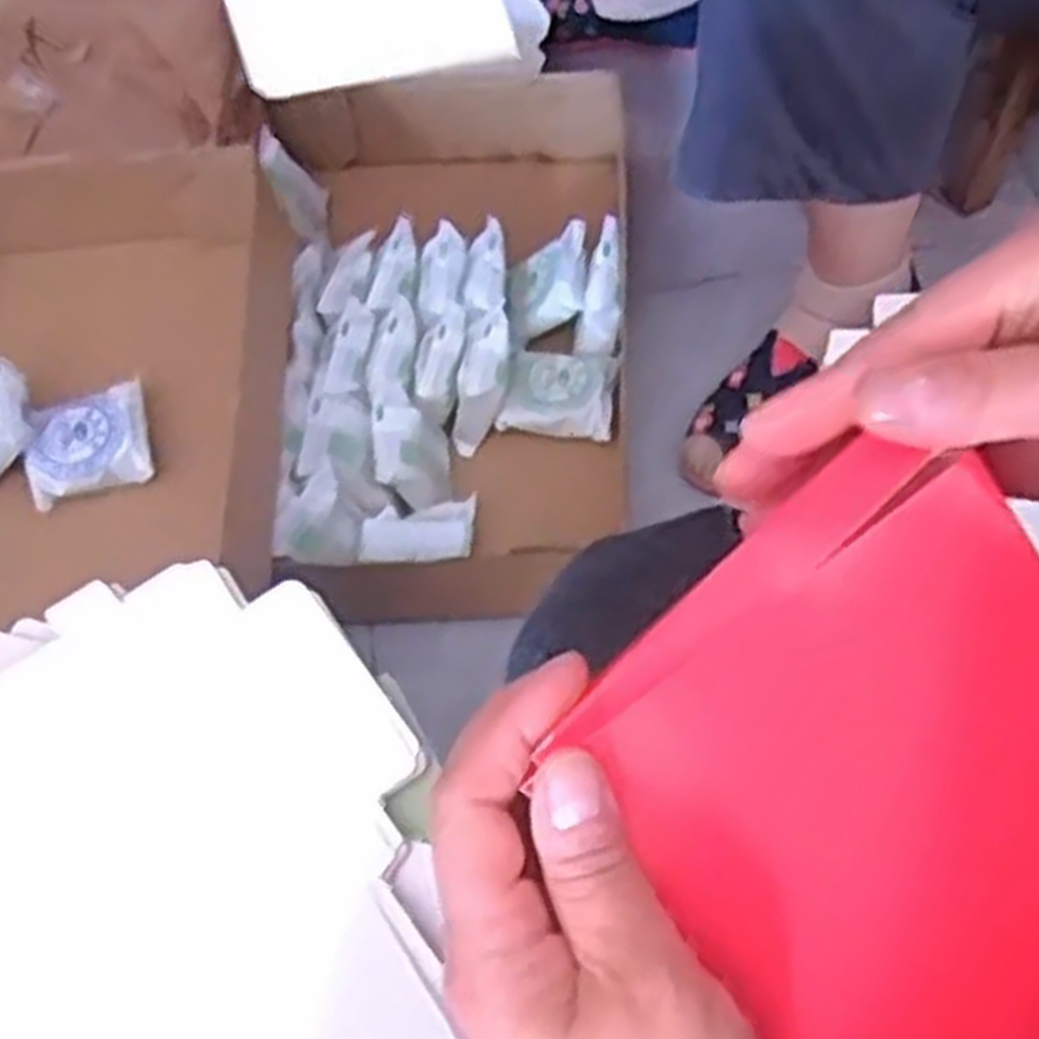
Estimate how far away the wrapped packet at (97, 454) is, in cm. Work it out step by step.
Edge pixels: (23, 463), (148, 429)
True span ≈ 8.9 cm
Span in pixels = √((148 - 23)² + (463 - 429)²) = 130 px
Focal length ≈ 1230 px
Distance from the camera = focal length · true span / span in pixels = 1230 · 8.9 / 130 = 84.2 cm
